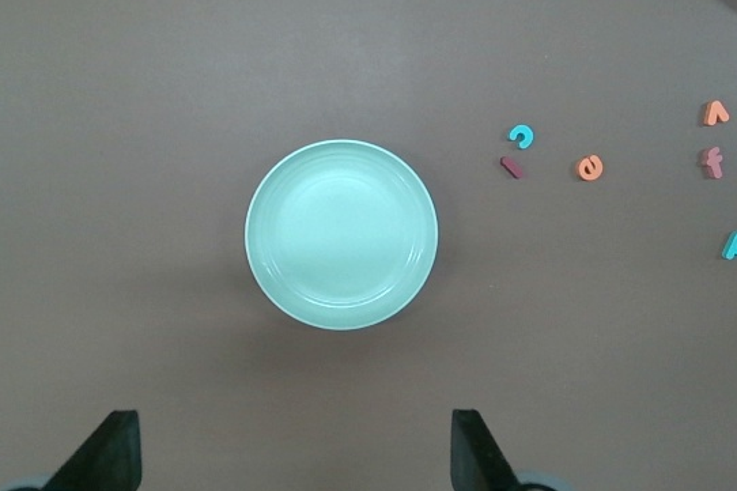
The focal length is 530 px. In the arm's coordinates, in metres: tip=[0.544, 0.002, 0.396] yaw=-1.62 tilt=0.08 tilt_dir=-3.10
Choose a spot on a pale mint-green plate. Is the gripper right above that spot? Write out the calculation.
Pale mint-green plate: pixel (343, 223)
Where the gripper would land: (318, 218)
Offset right in the image ≈ 0.026 m
Offset up in the image ≈ -0.007 m
Image right, in the arm's axes = (cos(yaw), sin(yaw)) = (cos(-1.62), sin(-1.62)) = (-0.049, -0.999)
Image up, in the arm's axes = (-sin(yaw), cos(yaw)) = (0.999, -0.049)
Move = offset right × image right + offset up × image up = 0.026 × (-0.049, -0.999) + (-0.007) × (0.999, -0.049) = (-0.008, -0.026) m
New position = tip + move = (0.544, 0.002) + (-0.008, -0.026) = (0.536, -0.024) m
Distance to move = √((-0.008)² + (-0.026)²) = 0.027 m
Lined up (within 0.02 m)? 0.027 ≥ 0.02, so no
